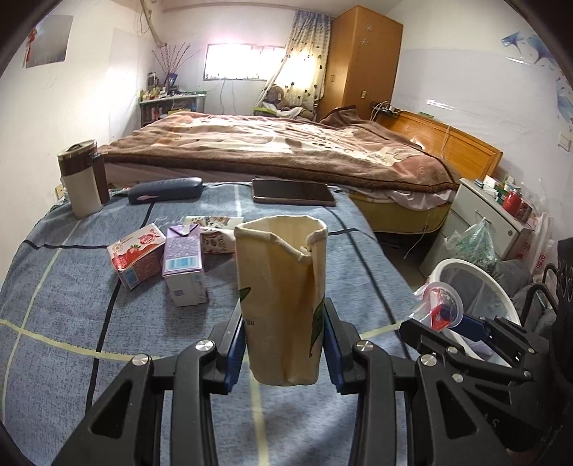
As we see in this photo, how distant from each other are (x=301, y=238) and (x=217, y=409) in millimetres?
144

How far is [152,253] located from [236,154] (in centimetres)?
64.3

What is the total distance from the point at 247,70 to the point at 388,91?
1.65m

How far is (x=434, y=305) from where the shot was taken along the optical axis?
13.7 centimetres

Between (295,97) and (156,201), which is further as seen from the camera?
(295,97)

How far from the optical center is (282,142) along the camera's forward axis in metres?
1.00

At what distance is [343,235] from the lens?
0.32 m

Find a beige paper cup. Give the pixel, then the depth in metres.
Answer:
[281, 298], 0.094 metres

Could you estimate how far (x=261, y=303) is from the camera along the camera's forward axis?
0.307 ft

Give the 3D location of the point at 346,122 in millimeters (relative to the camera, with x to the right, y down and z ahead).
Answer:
(602, -1183, 1797)

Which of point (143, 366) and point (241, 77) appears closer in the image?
point (143, 366)

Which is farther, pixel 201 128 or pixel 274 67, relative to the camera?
pixel 274 67

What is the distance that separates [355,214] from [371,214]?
492 millimetres

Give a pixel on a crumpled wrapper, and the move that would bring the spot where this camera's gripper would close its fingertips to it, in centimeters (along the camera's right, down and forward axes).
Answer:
(215, 229), offset (-7.6, -5.4, 10.8)

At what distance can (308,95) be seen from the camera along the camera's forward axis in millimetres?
2249

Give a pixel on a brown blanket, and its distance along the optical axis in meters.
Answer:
(287, 151), 0.901 meters

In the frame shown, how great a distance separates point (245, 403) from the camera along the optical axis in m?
0.14

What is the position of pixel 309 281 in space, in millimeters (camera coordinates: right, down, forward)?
(11, 15, 95)

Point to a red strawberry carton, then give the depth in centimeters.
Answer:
(138, 256), 19.9 centimeters

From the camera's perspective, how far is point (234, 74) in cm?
201.5

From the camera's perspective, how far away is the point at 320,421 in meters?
0.13

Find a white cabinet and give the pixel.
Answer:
[491,219]

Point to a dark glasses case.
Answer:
[165,190]
